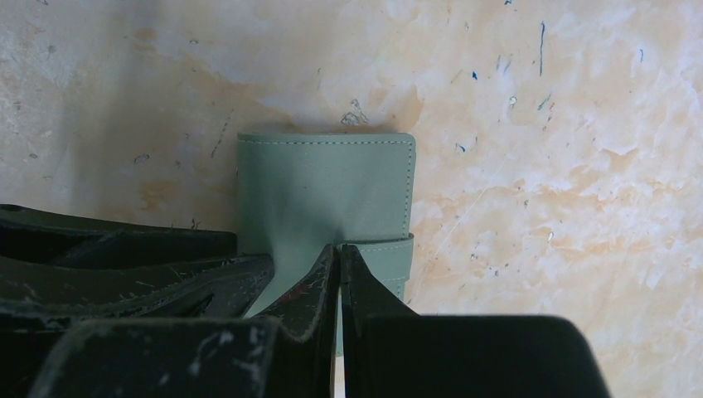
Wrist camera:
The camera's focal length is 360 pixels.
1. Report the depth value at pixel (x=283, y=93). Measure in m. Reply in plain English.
The z-distance from the camera to pixel (x=283, y=93) is 0.148 m.
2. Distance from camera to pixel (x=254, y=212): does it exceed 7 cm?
yep
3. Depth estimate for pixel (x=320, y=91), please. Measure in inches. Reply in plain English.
The camera is separated from pixel (x=320, y=91) by 6.0 in.
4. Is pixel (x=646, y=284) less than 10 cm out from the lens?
nope
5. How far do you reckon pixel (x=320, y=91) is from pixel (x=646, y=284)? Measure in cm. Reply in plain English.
The 3D distance between pixel (x=320, y=91) and pixel (x=646, y=284) comes to 25.9 cm.
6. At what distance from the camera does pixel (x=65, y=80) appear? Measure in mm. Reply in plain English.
The estimated depth of pixel (x=65, y=80) from the camera is 126 mm.
